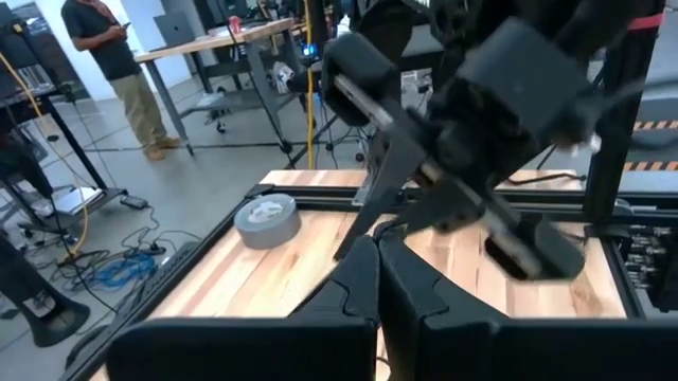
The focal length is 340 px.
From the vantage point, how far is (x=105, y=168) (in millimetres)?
3450

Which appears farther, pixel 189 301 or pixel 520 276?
pixel 189 301

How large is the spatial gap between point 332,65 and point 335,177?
0.703 metres

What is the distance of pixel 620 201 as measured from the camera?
1.859 ft

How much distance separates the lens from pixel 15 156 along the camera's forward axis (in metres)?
2.248

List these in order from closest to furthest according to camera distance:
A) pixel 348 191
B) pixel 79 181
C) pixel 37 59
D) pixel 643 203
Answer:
1. pixel 643 203
2. pixel 348 191
3. pixel 37 59
4. pixel 79 181

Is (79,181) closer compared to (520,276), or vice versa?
(520,276)

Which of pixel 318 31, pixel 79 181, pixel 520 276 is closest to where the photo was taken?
pixel 520 276

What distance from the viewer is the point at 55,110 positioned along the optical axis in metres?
2.253

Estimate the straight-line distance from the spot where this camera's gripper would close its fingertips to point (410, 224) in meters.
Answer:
0.081

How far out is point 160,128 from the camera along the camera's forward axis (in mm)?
3466

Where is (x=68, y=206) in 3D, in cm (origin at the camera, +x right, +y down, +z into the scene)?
(-200.8, 9.7, 249.1)

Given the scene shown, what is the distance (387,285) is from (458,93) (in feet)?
0.448

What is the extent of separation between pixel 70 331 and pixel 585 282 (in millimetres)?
2146

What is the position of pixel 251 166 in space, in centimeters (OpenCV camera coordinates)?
(-75.6, -22.7, 288.2)

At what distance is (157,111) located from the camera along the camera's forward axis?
3.430 metres

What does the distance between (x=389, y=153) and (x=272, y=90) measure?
3.107 metres

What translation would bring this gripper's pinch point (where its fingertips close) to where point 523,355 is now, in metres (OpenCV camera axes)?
(0.009, -0.003, -0.075)

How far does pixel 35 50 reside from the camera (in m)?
2.050

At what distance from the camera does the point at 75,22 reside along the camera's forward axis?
2820 mm

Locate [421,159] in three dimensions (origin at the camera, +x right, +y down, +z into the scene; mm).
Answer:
(42, -18, 182)

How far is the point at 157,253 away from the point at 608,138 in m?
2.241

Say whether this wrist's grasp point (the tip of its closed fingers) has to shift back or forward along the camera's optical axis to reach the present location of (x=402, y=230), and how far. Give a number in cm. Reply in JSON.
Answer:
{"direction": "forward", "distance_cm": 7.6}

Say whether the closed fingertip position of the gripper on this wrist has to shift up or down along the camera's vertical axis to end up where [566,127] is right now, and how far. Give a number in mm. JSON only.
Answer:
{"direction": "up", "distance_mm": 46}

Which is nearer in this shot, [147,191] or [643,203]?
[643,203]

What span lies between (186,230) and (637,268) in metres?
2.262

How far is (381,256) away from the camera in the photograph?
88 mm
